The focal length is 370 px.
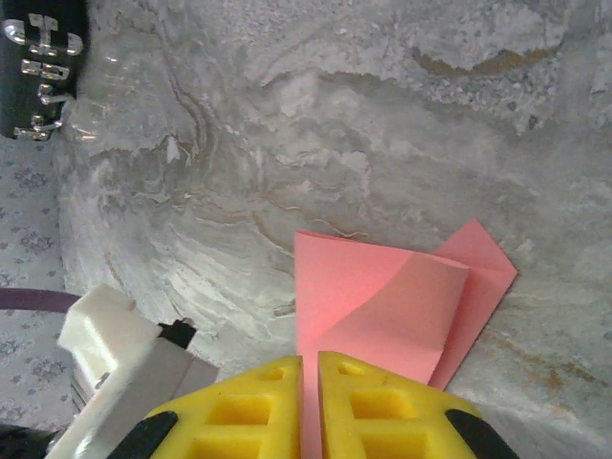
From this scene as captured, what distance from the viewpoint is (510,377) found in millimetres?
99

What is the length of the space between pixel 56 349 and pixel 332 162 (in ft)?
2.428

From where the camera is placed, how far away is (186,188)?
0.242 metres

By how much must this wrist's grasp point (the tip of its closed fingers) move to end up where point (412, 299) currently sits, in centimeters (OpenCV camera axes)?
(3.2, -1.4, 2.3)

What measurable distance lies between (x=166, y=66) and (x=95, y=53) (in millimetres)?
199

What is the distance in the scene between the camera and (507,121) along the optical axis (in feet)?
0.312

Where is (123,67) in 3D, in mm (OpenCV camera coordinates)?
(-159, -141, 320)

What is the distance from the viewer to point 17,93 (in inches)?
17.37

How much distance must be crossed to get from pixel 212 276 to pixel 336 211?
112mm

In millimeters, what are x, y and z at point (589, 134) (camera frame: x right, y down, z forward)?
(63, -21, 82)

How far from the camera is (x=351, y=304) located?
0.136m

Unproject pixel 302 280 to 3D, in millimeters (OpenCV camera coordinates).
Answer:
(-2, 21, 158)

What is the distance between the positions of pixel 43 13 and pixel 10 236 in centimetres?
42.7

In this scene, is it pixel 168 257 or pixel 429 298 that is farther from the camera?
pixel 168 257

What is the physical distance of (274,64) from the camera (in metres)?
0.164

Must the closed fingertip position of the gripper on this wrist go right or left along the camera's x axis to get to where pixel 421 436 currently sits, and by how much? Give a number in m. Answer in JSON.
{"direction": "right", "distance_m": 0.017}

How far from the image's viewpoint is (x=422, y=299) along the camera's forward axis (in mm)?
114

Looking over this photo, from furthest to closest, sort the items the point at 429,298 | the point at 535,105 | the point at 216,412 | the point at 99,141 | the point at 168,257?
the point at 99,141 → the point at 168,257 → the point at 429,298 → the point at 535,105 → the point at 216,412

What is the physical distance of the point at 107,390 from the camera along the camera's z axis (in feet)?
0.321

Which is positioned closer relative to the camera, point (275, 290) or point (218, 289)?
point (275, 290)

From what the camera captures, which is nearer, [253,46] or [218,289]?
[253,46]

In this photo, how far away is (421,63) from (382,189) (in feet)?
0.132

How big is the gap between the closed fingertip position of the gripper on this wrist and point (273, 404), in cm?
2.5

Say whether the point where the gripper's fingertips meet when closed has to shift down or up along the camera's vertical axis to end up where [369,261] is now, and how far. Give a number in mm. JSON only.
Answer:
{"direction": "up", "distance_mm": 24}

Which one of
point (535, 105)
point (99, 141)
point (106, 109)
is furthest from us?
point (99, 141)

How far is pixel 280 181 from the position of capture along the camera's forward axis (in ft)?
0.550

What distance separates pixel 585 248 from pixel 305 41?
12.0 centimetres
